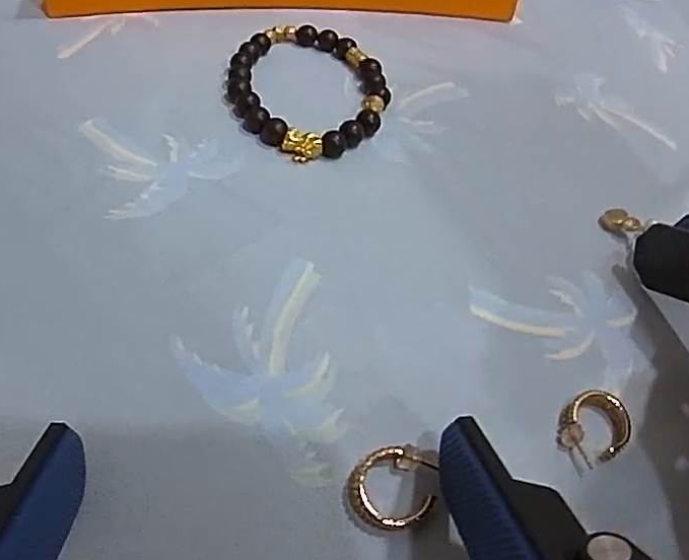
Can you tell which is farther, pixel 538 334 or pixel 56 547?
pixel 538 334

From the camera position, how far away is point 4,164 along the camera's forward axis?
0.166 meters

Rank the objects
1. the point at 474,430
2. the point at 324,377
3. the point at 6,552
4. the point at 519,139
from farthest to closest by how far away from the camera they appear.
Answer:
1. the point at 519,139
2. the point at 324,377
3. the point at 474,430
4. the point at 6,552

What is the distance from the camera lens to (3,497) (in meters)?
0.080

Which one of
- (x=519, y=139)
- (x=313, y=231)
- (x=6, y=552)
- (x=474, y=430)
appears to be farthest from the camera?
(x=519, y=139)

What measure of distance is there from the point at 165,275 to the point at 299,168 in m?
0.054

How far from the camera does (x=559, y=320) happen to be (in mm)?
158

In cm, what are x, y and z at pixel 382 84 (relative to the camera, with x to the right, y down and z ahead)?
(1.4, -6.6, 20.4)

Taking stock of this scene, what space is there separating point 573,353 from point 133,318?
109mm

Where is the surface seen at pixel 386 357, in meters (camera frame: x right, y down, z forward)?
(0.010, 0.018, 0.144)

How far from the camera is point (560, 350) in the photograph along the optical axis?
5.99 inches

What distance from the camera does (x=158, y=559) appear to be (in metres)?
0.107

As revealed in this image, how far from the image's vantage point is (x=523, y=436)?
0.444 feet

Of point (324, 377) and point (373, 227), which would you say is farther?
point (373, 227)

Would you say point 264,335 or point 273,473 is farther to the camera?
point 264,335

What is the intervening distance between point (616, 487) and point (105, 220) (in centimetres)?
14.5

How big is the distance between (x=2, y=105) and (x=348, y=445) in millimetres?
159

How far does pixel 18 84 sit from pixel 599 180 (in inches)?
8.02

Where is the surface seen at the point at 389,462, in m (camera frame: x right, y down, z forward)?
(0.010, 0.038, 0.127)

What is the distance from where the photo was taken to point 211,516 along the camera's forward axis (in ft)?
0.376

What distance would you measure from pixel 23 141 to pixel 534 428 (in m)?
0.167

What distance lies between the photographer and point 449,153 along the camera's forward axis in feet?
0.636

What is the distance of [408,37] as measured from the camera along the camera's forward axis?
23.8 cm
